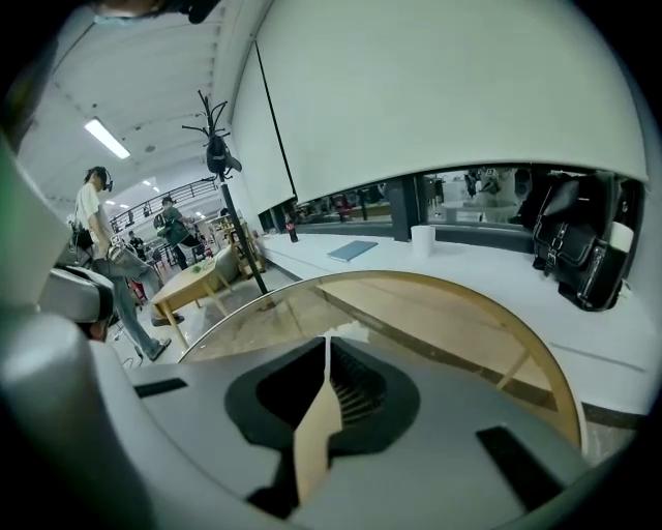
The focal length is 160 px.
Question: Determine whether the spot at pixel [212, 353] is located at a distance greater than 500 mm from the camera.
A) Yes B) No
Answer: B) No

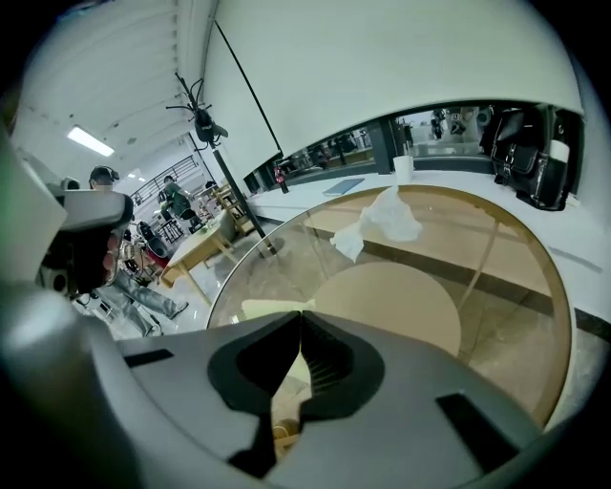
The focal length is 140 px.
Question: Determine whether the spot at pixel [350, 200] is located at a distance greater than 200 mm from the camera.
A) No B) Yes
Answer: B) Yes

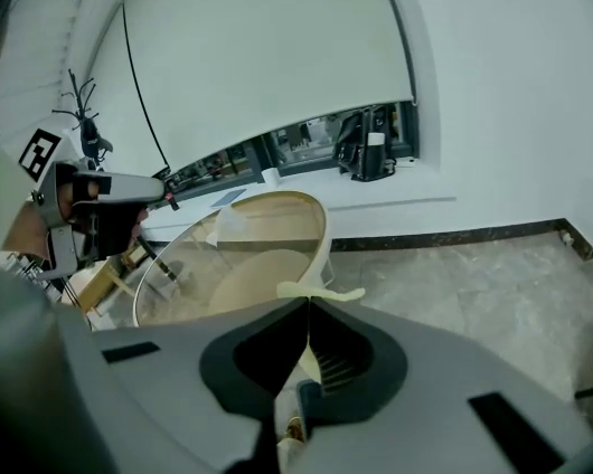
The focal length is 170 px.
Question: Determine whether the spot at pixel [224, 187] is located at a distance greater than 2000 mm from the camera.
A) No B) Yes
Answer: A) No

